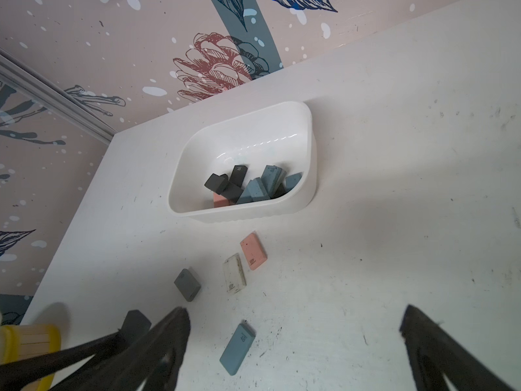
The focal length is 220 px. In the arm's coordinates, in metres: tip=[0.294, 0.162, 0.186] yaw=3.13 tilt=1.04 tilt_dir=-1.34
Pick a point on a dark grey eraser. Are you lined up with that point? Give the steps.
Dark grey eraser: pixel (187, 284)
Going straight down, the gripper lands at: (355, 326)
Gap right in the picture ≈ -0.245 m
Gap up in the picture ≈ 0.050 m
Picture right, in the arm's axes = (cos(yaw), sin(yaw)) = (cos(3.13), sin(3.13)) = (-1.000, 0.012)
Picture up, in the arm's axes = (-sin(yaw), cos(yaw)) = (-0.012, -1.000)
Move = gap right × picture right + gap up × picture up = -0.245 × (-1.000, 0.012) + 0.050 × (-0.012, -1.000) = (0.244, -0.053) m
Goal = tip + move = (0.294, 0.162) + (0.244, -0.053) = (0.538, 0.109) m
Distance to move = √(0.244² + (-0.053)²) = 0.250 m
Lined up (within 0.02 m)? 0.250 ≥ 0.02, so no
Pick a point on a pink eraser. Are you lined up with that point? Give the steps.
Pink eraser: pixel (250, 245)
Going straight down, the gripper lands at: (355, 326)
Gap right in the picture ≈ -0.136 m
Gap up in the picture ≈ 0.095 m
Picture right, in the arm's axes = (cos(yaw), sin(yaw)) = (cos(3.13), sin(3.13)) = (-1.000, 0.012)
Picture up, in the arm's axes = (-sin(yaw), cos(yaw)) = (-0.012, -1.000)
Move = gap right × picture right + gap up × picture up = -0.136 × (-1.000, 0.012) + 0.095 × (-0.012, -1.000) = (0.135, -0.097) m
Goal = tip + move = (0.294, 0.162) + (0.135, -0.097) = (0.429, 0.065) m
Distance to move = √(0.135² + (-0.097)²) = 0.166 m
Lined up (within 0.02 m)? 0.166 ≥ 0.02, so no
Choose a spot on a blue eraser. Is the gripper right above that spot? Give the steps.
Blue eraser: pixel (237, 348)
Going straight down, the gripper lands at: (355, 326)
Gap right in the picture ≈ -0.142 m
Gap up in the picture ≈ -0.023 m
Picture right, in the arm's axes = (cos(yaw), sin(yaw)) = (cos(3.13), sin(3.13)) = (-1.000, 0.012)
Picture up, in the arm's axes = (-sin(yaw), cos(yaw)) = (-0.012, -1.000)
Move = gap right × picture right + gap up × picture up = -0.142 × (-1.000, 0.012) + (-0.023) × (-0.012, -1.000) = (0.142, 0.021) m
Goal = tip + move = (0.294, 0.162) + (0.142, 0.021) = (0.436, 0.183) m
Distance to move = √(0.142² + 0.021²) = 0.144 m
Lined up (within 0.02 m)? 0.144 ≥ 0.02, so no
